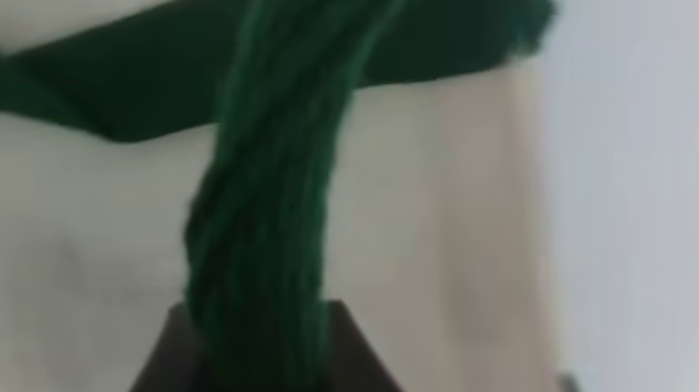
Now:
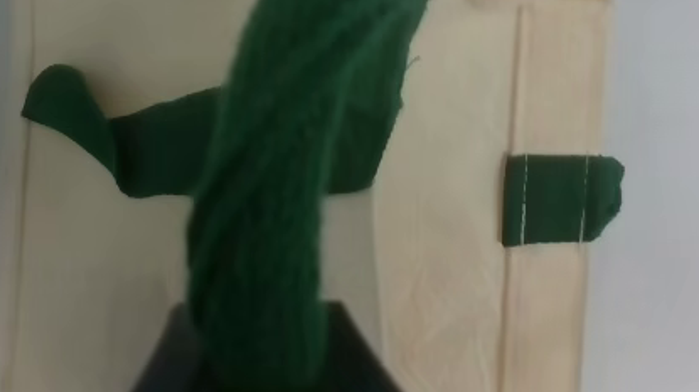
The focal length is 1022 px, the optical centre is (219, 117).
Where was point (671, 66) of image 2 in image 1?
out of view
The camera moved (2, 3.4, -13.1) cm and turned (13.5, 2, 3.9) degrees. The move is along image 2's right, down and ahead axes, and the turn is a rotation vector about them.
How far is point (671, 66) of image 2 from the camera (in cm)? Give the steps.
Match in image 1: out of view, so can't triangulate
Depth by eye ≈ 46.8 cm
